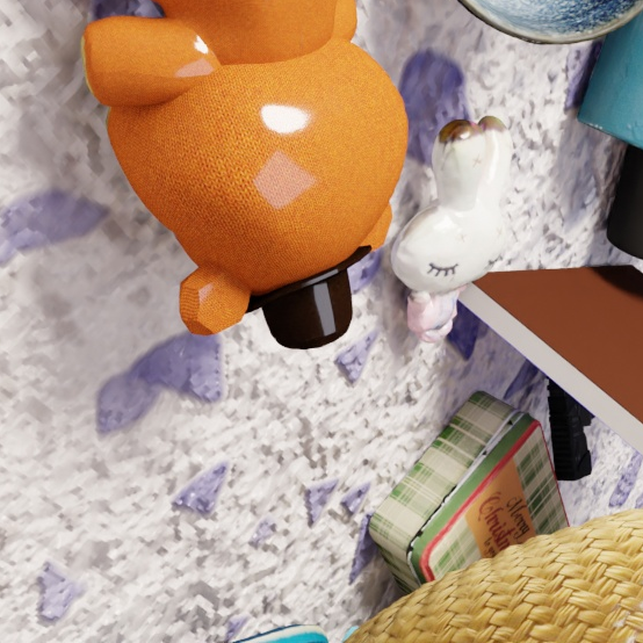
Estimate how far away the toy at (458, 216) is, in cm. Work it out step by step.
Edges: (498, 118), (412, 333)
Real span ≈ 11.6 cm
Span in the image = √((498 - 412)² + (333 - 118)²) = 232 px
Focal length ≈ 1070 px
Distance = focal length × real span / span in the image = 1070 × 11.6 / 232 = 53.5 cm
